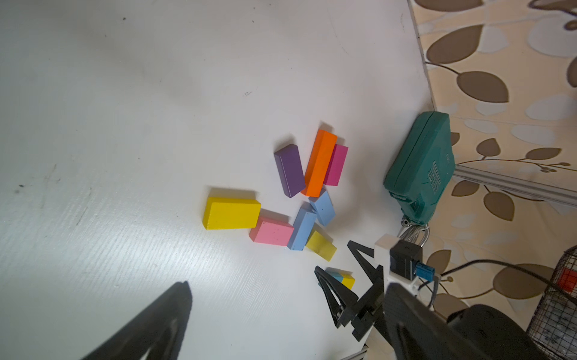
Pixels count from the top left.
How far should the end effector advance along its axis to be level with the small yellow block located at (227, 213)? 11.6 centimetres.
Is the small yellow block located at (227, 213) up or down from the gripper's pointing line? Down.
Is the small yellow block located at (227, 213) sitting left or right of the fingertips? Left.
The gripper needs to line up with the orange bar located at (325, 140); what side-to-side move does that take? 5.2 centimetres to the right.
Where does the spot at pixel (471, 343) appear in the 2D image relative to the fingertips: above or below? Below.
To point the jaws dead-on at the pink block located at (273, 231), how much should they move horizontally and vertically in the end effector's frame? 1.9 centimetres to the left, then 9.1 centimetres down.
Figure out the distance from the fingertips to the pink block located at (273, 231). 17.3 centimetres.
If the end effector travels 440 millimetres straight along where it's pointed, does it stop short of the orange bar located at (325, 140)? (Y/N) N.
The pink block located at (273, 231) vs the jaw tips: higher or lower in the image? Higher.
